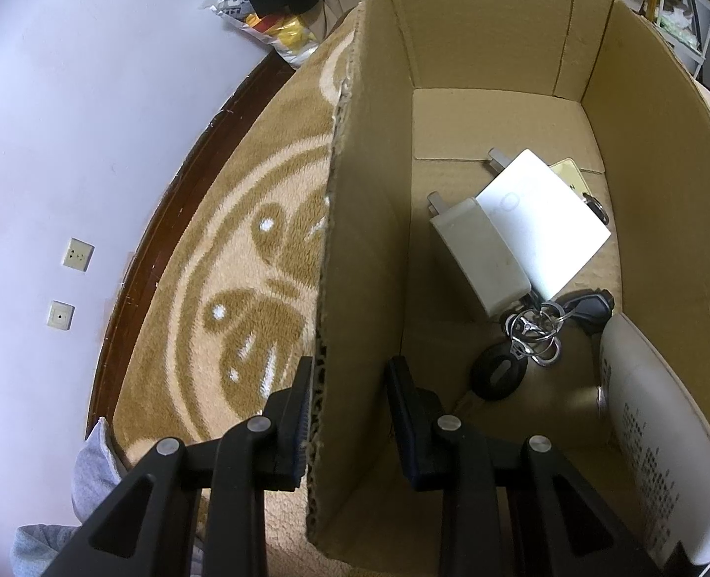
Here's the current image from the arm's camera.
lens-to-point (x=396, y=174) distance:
13.1cm
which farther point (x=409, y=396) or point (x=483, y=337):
point (x=483, y=337)
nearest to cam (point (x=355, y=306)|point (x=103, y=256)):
point (x=355, y=306)
